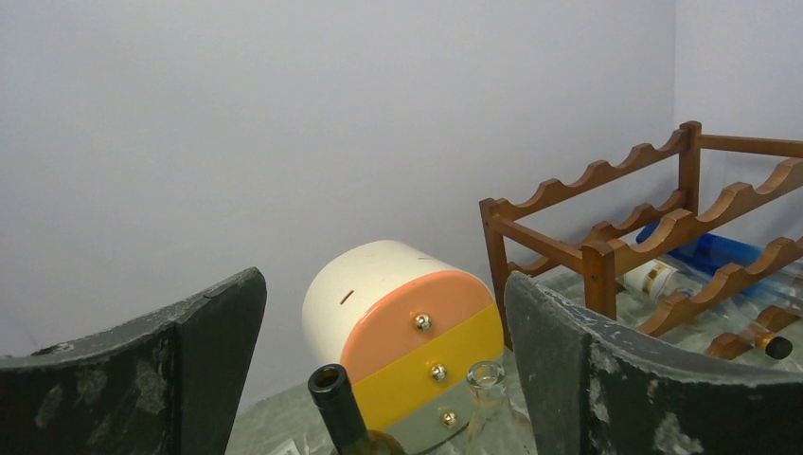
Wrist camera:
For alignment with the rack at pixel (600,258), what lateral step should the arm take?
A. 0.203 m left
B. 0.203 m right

B

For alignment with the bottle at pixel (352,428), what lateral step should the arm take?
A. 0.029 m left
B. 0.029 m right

A

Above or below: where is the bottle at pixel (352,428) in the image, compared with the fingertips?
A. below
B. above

A

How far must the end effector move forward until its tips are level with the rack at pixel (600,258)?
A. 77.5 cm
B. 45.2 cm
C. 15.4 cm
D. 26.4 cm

C

